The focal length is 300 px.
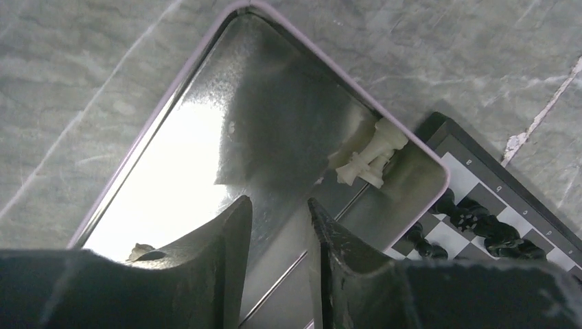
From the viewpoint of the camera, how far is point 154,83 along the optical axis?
14.1cm

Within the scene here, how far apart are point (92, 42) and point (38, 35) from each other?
0.82 inches

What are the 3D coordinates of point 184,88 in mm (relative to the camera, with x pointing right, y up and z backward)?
(-51, 38, -143)

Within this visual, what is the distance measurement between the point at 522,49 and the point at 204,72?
0.563 ft

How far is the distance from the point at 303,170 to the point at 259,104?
45mm

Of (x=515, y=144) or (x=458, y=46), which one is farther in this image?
(x=515, y=144)

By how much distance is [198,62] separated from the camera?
5.46 inches

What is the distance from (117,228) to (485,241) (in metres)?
0.22

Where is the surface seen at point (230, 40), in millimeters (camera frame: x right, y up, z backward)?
(-28, 59, -137)

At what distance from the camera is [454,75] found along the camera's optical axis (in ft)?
0.53

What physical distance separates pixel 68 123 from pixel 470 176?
0.21 meters

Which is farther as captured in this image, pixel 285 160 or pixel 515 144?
pixel 515 144

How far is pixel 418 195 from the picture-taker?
0.462 feet

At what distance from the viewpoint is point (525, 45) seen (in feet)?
0.53

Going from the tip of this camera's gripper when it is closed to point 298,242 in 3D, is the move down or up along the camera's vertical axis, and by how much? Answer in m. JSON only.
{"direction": "down", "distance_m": 0.031}

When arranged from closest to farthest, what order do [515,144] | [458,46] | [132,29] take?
[132,29] → [458,46] → [515,144]

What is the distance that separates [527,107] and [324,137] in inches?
4.99

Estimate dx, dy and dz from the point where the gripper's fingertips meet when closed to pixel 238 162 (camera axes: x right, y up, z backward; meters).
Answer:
(-0.022, 0.019, -0.012)

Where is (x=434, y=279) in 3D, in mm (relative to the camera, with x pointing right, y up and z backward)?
(16, -13, -33)

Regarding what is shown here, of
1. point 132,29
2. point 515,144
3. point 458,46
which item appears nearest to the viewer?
point 132,29

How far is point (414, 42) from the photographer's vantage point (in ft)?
0.50

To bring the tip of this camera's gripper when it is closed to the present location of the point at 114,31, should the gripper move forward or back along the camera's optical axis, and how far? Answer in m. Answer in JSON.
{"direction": "back", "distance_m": 0.019}

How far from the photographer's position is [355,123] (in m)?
0.16

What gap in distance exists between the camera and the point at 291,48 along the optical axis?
14.3 centimetres

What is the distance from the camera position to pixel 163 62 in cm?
13.8

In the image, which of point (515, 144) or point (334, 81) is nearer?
point (334, 81)

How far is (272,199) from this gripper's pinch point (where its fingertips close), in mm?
24
